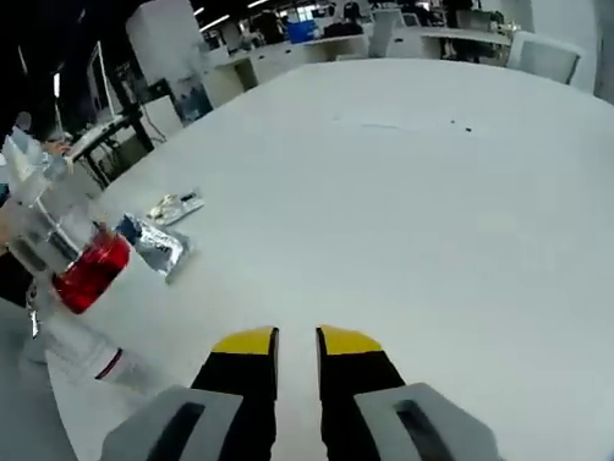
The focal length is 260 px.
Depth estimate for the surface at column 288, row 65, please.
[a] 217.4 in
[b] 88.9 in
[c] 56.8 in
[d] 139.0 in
b
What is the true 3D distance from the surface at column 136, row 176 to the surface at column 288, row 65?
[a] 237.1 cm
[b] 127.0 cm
a
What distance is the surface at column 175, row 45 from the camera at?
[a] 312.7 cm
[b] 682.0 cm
a
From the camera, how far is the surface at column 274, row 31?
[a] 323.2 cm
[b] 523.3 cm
a
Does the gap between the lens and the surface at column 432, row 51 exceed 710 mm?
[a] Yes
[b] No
a
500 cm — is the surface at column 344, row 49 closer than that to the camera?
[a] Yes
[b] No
a
